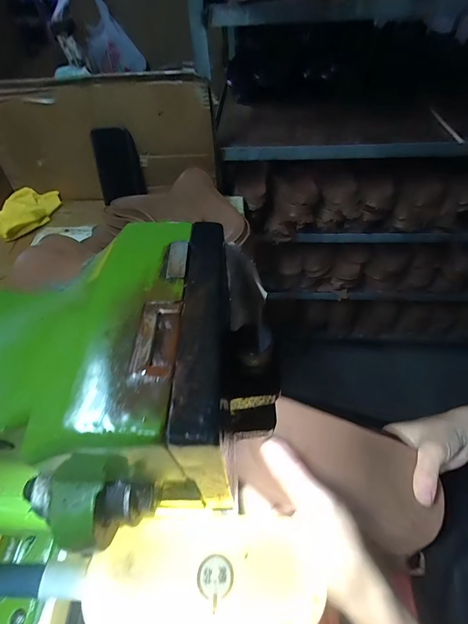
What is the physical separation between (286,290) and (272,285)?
0.167 feet

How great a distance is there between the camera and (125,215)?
563 mm

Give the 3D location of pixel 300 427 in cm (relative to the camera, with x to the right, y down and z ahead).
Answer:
(5.8, 10.0, 29.0)

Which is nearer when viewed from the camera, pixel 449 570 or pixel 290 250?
pixel 449 570

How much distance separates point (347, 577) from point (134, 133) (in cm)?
79.5

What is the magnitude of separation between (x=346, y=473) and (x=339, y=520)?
6.8cm

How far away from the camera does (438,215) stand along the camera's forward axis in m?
0.772

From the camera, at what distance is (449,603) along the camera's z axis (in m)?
0.324

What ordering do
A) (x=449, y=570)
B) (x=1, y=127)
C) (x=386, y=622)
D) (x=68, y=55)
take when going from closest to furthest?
1. (x=386, y=622)
2. (x=449, y=570)
3. (x=1, y=127)
4. (x=68, y=55)

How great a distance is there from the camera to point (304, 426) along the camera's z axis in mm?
293

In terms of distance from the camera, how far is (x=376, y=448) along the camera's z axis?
0.337m

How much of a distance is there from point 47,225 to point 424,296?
1073mm

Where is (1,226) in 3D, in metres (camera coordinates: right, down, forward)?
(-0.473, -0.176, 0.658)

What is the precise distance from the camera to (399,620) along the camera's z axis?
237 millimetres

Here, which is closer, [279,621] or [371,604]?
[279,621]

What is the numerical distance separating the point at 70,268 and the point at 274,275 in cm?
63.1

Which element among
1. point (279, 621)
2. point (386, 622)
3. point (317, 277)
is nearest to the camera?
point (279, 621)

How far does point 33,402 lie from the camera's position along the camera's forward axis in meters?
0.099

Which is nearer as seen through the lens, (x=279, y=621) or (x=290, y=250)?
(x=279, y=621)

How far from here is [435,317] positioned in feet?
3.890

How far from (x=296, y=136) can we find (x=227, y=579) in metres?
0.918

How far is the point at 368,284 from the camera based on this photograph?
3.269 ft

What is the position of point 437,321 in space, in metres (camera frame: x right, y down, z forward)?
(0.748, 0.030, 1.194)
